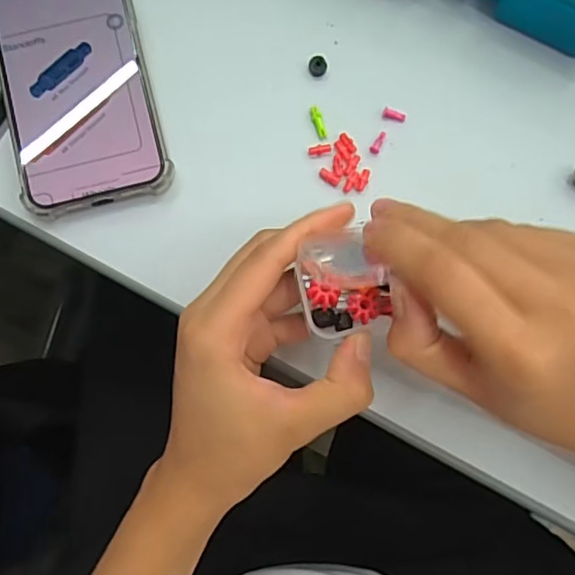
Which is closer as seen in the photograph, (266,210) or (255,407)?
(255,407)

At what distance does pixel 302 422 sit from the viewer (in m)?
0.239

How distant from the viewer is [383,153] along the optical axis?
32.0 centimetres

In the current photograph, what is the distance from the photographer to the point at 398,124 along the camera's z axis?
0.322m

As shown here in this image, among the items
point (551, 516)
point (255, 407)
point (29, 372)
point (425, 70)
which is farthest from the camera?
point (29, 372)

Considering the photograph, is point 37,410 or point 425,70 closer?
point 425,70

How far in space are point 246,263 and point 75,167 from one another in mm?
132

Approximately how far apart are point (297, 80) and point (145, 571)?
0.886ft

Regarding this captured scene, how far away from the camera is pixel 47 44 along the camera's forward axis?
31.9cm

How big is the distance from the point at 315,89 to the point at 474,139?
96 millimetres

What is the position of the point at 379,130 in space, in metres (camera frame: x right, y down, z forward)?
(0.052, -0.089, 0.321)

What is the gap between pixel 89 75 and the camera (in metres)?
0.317

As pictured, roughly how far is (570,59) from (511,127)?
0.056 meters

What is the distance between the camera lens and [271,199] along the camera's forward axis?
1.041ft

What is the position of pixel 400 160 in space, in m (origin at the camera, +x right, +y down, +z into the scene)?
(0.064, -0.072, 0.320)

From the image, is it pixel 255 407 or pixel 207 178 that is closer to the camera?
pixel 255 407

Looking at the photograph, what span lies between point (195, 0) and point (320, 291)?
7.97 inches

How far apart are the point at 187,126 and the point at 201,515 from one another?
0.677 ft

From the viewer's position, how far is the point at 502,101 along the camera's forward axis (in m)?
0.325

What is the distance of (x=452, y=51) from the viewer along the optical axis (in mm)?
329

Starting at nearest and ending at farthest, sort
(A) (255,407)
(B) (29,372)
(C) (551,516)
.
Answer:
(A) (255,407)
(C) (551,516)
(B) (29,372)

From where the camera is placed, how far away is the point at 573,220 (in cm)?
31.7

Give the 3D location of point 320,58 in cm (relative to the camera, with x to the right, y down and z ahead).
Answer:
(1.9, -13.1, 32.2)
